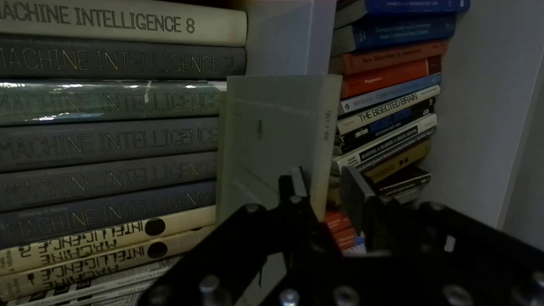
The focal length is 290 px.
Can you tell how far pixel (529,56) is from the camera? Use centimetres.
about 42.0 cm
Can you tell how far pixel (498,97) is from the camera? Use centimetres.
about 45.4 cm
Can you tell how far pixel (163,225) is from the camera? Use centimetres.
about 35.7 cm
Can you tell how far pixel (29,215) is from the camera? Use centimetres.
about 29.6 cm
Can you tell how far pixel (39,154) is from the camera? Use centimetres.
about 28.4 cm
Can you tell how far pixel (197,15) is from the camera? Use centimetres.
about 32.0 cm
